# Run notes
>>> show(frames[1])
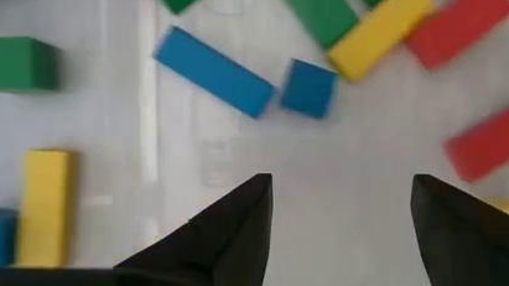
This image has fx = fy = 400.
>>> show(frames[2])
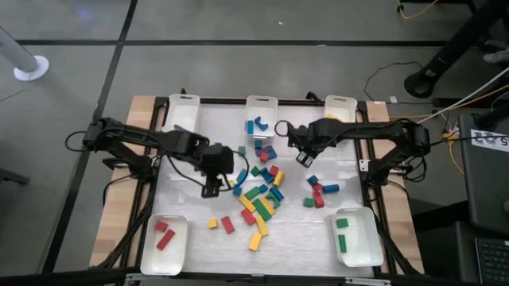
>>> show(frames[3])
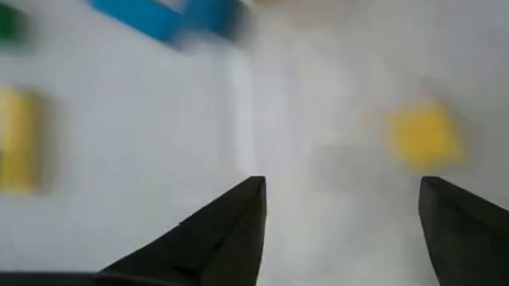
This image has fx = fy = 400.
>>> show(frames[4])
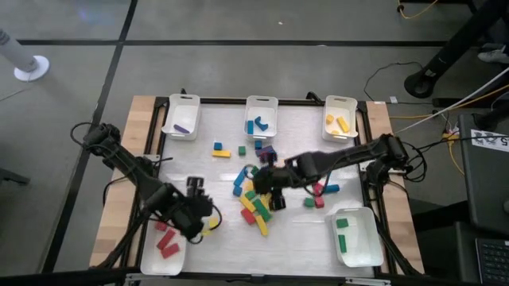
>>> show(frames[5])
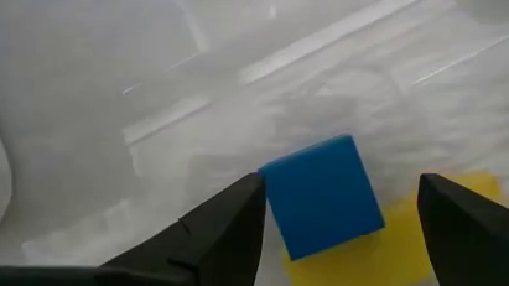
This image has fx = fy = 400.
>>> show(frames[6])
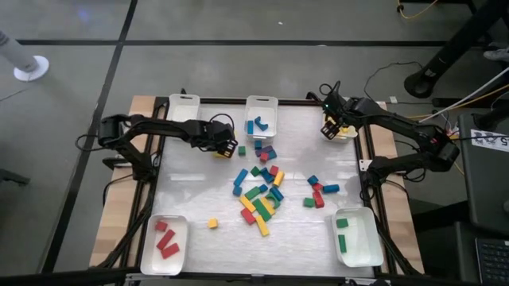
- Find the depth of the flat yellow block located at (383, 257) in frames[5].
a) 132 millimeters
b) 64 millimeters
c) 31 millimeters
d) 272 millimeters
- a) 132 millimeters
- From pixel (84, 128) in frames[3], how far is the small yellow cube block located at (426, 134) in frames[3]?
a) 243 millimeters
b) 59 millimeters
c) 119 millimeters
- a) 243 millimeters
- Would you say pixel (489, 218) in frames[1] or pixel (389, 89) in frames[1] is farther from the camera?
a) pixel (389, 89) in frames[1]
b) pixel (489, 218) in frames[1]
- a) pixel (389, 89) in frames[1]
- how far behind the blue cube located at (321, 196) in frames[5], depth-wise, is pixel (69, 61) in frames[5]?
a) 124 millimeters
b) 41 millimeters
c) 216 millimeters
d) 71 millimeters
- b) 41 millimeters
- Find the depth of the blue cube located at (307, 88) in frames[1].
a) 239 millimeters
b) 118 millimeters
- a) 239 millimeters
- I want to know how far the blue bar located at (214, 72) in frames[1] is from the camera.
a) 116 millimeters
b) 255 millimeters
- b) 255 millimeters
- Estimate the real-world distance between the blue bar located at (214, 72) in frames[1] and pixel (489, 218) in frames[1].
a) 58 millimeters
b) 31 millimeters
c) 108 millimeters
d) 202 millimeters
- d) 202 millimeters
